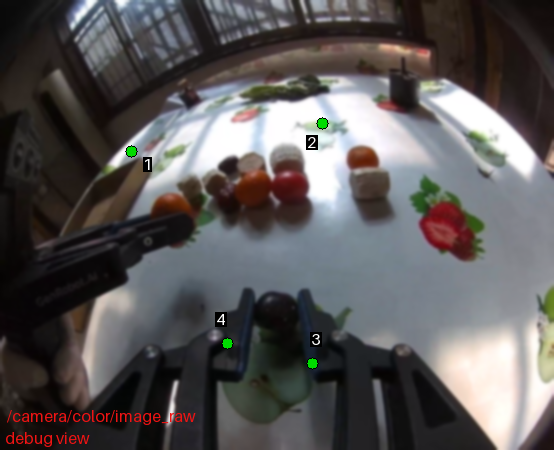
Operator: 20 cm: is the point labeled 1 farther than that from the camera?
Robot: Yes
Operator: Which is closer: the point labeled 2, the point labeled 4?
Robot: The point labeled 4
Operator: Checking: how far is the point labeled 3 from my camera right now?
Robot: 7.1 cm
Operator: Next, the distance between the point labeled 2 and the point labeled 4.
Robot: 29.3 cm
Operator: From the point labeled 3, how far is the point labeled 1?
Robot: 65.3 cm
